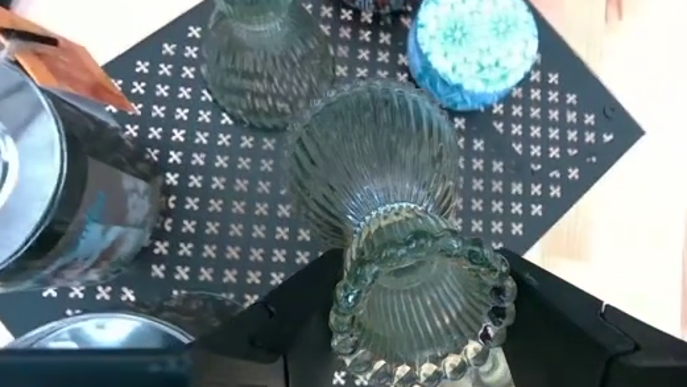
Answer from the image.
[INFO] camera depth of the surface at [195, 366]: 3.7 cm
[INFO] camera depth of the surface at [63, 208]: 13.4 cm
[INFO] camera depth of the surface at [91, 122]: 15.2 cm
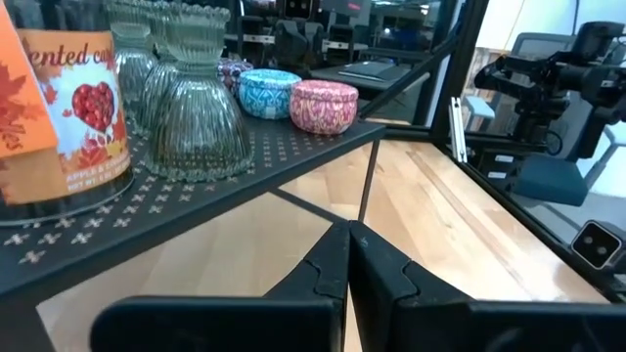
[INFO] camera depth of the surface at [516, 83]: 80.6 cm
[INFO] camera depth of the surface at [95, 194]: 14.6 cm
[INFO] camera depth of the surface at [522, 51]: 154.2 cm
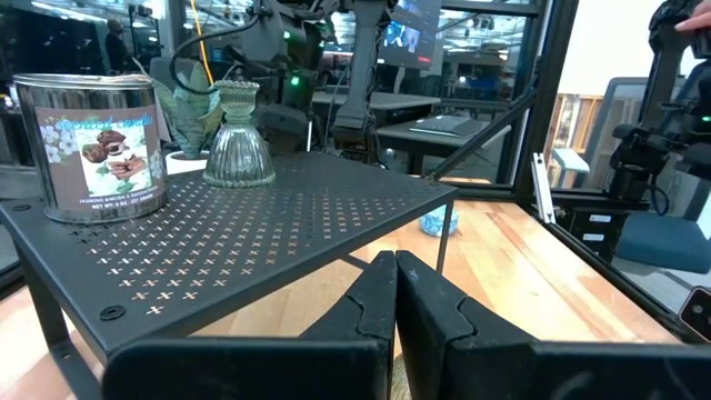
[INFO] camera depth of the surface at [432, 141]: 104.9 cm
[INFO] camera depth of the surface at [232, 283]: 18.4 cm
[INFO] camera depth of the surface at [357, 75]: 67.8 cm
